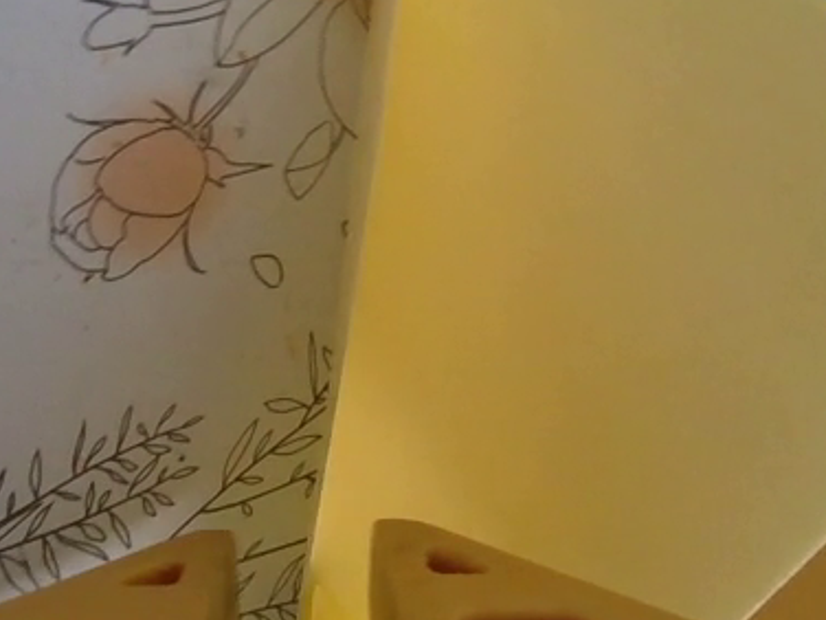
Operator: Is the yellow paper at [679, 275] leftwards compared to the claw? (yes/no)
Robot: No.
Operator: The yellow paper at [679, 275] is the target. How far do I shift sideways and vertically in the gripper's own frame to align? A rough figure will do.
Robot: Right: 0.04 m / up: 0.03 m.
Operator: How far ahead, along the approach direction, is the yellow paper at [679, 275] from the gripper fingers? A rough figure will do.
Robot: ~0.01 m.
